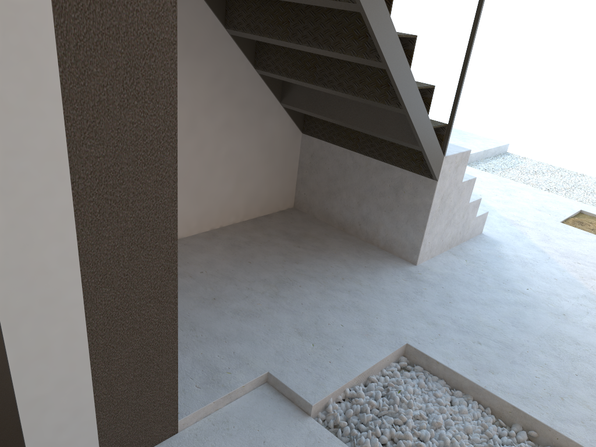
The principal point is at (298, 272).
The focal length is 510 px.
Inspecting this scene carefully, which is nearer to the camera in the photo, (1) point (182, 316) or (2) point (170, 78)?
(2) point (170, 78)

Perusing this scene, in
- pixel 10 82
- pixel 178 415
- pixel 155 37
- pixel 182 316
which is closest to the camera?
pixel 10 82

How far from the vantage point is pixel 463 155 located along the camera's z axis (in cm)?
319

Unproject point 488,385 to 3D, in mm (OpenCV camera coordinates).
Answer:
(879, 524, 2370)

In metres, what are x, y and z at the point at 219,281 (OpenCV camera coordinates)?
(-0.44, 0.05, 2.91)

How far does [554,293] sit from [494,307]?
0.53 meters

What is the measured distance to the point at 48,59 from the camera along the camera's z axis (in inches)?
44.3

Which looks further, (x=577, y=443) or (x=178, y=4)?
(x=178, y=4)

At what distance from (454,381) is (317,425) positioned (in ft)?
2.48

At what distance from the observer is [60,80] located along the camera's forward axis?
3.81ft

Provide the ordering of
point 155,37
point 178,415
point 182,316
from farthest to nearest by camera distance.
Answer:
point 182,316, point 178,415, point 155,37

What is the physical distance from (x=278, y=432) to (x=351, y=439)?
1.03 feet

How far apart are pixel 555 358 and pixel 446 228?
3.81ft

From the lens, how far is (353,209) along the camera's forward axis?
3.61 metres

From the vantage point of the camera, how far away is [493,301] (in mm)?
3067

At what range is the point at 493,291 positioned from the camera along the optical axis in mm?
3177

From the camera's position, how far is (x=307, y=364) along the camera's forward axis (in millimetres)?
2357

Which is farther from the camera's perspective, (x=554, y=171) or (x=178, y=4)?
(x=554, y=171)

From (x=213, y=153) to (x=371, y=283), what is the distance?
1.27m

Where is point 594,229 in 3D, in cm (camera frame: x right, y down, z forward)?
(248, -36, 430)

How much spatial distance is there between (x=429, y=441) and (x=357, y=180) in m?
1.94

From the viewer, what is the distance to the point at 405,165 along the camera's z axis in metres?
3.20

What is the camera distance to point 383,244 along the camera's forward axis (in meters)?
3.51
